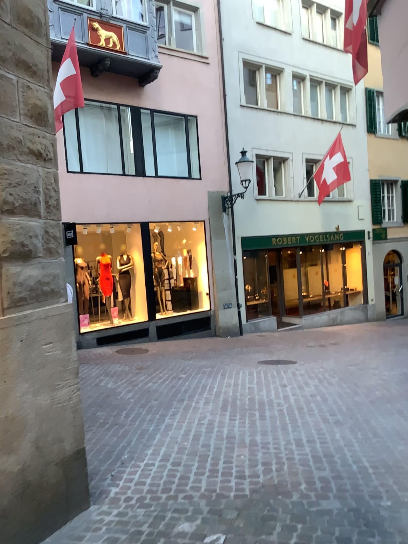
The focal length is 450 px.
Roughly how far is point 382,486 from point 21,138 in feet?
10.9

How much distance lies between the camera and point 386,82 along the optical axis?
3.57m

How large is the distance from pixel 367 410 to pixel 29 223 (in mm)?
3900

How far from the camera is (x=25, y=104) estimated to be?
2691 millimetres

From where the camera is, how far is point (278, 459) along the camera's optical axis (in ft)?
12.1

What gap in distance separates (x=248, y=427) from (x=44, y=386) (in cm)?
235

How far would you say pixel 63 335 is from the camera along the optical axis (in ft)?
9.49

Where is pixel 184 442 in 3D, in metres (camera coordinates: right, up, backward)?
(-0.16, -1.59, -4.10)

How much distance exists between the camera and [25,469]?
2.53m

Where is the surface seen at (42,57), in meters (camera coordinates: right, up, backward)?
(-1.01, 1.31, -2.85)

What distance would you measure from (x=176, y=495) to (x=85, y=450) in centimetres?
122

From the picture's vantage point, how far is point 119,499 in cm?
314

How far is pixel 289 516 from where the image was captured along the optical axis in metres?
2.80

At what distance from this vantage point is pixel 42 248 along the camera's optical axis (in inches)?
109

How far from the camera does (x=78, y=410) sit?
10.0 ft

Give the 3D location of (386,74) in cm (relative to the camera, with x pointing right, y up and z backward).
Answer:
(144, 150, -355)
